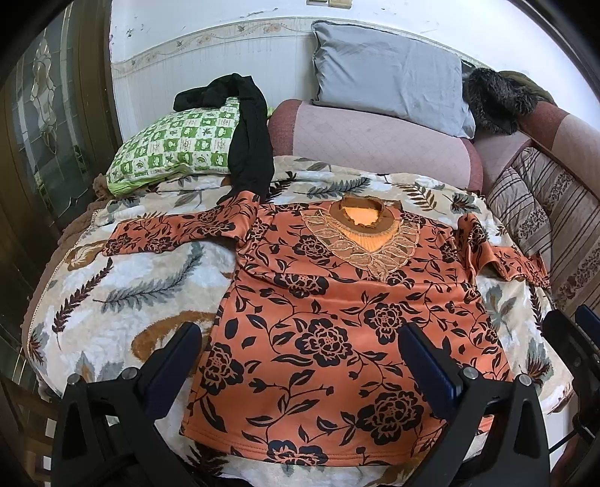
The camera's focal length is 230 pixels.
plush leaf-patterned blanket visible? yes
